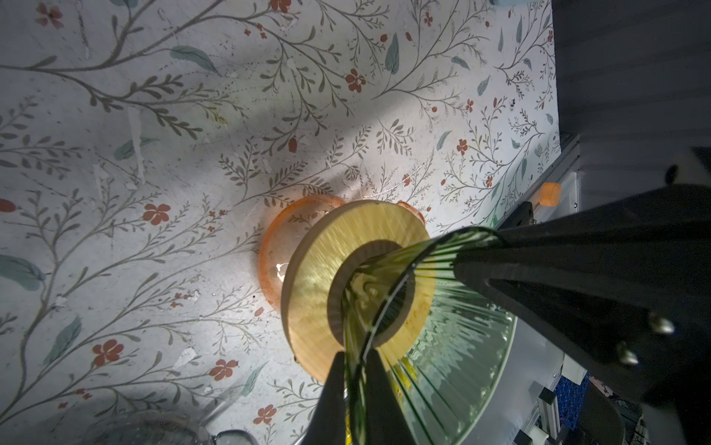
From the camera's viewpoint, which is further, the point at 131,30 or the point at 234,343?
the point at 234,343

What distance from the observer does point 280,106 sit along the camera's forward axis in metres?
0.191

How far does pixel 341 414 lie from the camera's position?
0.214 ft

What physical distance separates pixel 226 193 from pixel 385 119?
15.7 cm

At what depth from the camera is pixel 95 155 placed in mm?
143

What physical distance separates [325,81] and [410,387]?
0.708ft

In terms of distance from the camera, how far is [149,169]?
0.156 metres

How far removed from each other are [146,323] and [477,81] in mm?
394

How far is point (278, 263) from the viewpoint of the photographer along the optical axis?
209 millimetres

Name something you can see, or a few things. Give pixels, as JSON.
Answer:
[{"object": "green ribbed glass dripper", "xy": [443, 347]}]

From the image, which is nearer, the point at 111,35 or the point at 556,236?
the point at 556,236

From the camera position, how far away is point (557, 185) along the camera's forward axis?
0.434 m

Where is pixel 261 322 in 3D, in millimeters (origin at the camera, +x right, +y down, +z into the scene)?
(-79, 79, 210)

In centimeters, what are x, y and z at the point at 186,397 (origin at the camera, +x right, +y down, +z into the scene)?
(-12.8, 12.3, 18.8)

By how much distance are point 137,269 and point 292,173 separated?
119 millimetres

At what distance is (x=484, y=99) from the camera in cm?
31.9

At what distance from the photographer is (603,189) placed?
0.509 metres

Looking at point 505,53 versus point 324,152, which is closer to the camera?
point 324,152
